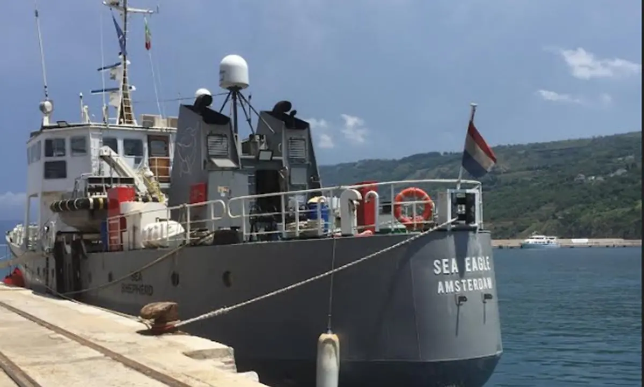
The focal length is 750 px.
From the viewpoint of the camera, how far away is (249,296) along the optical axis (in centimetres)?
1293

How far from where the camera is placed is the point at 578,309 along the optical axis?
33.1 m

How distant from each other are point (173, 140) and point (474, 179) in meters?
12.1

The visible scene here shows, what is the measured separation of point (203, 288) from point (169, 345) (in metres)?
3.18

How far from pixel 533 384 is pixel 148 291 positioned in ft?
29.7

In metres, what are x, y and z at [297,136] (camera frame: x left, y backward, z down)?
(0.56, -17.14, -1.30)

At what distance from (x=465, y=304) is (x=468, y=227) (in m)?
1.21

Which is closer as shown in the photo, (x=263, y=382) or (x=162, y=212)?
(x=263, y=382)

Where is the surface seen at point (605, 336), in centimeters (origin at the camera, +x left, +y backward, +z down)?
(-941, -2497, 473)

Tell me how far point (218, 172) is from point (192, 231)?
1.78 m

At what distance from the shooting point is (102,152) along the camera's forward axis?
20.8 m

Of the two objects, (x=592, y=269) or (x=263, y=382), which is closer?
(x=263, y=382)

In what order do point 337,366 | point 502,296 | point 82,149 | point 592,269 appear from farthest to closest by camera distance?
point 592,269 > point 502,296 > point 82,149 > point 337,366

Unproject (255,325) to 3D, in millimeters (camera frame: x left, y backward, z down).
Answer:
(1124, -12766, 2229)

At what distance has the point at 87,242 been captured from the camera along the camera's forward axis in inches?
796

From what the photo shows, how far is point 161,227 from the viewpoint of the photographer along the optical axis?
15.5 m

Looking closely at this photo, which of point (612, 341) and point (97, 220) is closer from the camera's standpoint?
point (97, 220)

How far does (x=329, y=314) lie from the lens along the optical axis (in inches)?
464

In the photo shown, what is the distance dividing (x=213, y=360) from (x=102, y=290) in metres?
9.42

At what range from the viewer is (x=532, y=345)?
2330 centimetres

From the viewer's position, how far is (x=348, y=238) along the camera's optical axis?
38.6 feet

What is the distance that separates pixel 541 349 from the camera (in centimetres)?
2259

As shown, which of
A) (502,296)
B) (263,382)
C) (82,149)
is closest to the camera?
(263,382)
